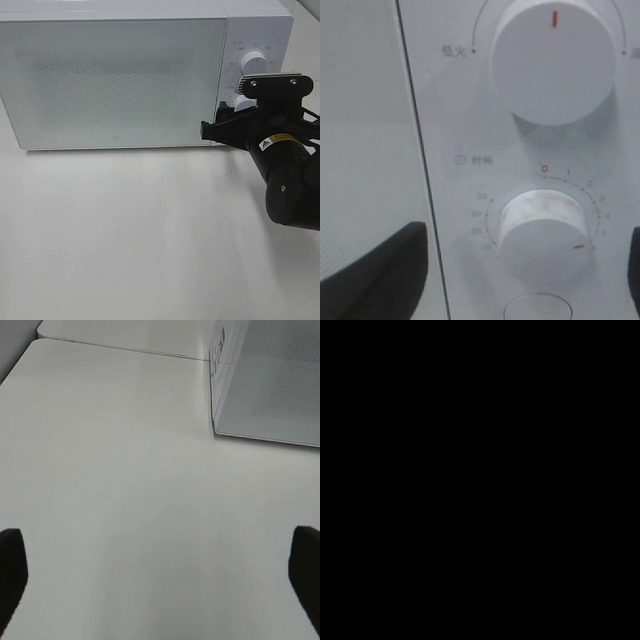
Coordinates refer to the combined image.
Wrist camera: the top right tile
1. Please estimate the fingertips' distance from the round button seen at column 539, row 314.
7.8 cm
